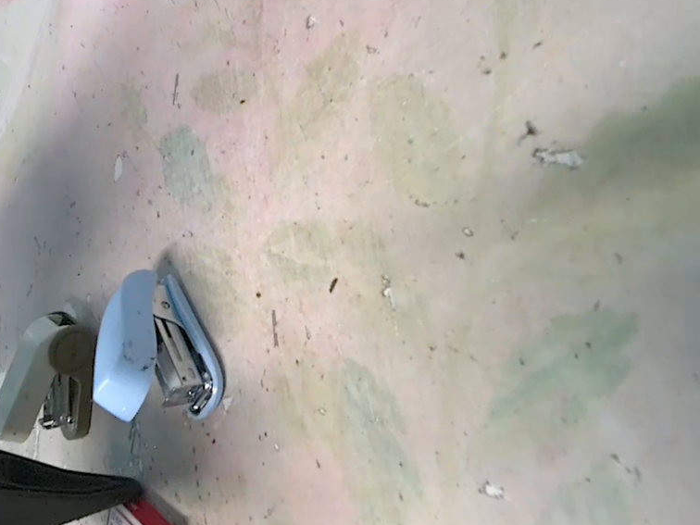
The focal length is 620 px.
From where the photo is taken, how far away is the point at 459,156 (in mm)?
173

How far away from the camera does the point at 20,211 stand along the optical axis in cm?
41.0

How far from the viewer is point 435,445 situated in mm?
178

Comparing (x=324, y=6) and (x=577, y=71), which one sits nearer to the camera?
(x=577, y=71)

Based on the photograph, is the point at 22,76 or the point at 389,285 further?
the point at 22,76

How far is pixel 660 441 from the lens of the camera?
14.2cm

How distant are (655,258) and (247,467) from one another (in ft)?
0.510

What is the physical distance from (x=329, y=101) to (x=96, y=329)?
197 mm

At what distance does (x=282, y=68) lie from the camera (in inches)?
8.73

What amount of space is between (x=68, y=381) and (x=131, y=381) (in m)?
0.130

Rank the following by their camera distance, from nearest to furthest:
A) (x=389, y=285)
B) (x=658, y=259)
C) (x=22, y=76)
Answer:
(x=658, y=259) → (x=389, y=285) → (x=22, y=76)

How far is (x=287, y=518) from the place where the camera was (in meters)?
0.219

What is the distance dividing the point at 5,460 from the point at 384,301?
16.5cm

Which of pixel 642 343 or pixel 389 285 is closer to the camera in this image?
pixel 642 343

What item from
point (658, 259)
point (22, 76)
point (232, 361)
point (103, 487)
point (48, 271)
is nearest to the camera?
point (658, 259)

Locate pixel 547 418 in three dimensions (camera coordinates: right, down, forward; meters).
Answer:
(0.045, 0.034, 0.157)

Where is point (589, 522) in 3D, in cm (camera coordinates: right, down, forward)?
(5.1, 5.4, 15.1)

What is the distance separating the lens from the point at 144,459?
28.9 centimetres

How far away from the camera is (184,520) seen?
264 mm

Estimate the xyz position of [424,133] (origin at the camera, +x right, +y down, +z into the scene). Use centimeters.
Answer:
(1.9, -3.4, 18.1)

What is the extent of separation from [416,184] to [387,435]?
0.069 meters

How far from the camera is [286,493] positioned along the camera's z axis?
0.721 feet

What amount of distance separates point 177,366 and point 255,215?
0.209 ft
